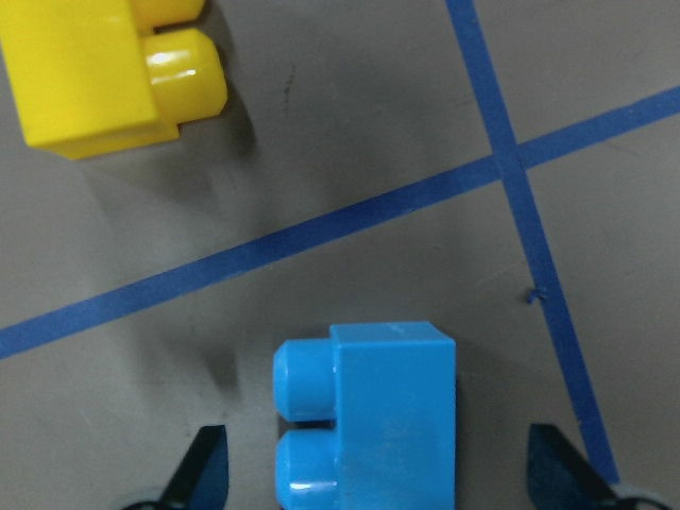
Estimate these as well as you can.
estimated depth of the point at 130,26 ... 5 inches
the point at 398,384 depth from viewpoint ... 6 inches
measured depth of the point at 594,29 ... 7 inches
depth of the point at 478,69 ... 7 inches
